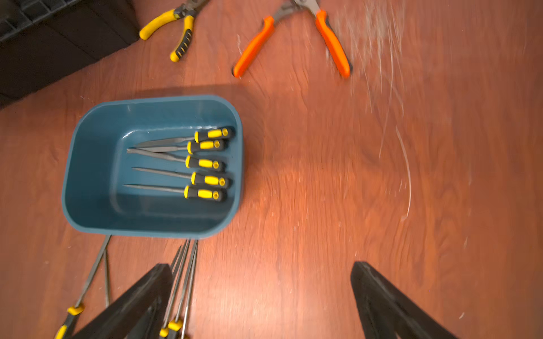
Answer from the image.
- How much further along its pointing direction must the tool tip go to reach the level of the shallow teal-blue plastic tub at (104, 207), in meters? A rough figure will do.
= 0.17
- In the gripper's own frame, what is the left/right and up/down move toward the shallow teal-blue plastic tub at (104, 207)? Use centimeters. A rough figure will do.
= 25 left, 9 down
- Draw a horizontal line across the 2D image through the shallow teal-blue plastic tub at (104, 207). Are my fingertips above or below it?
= below
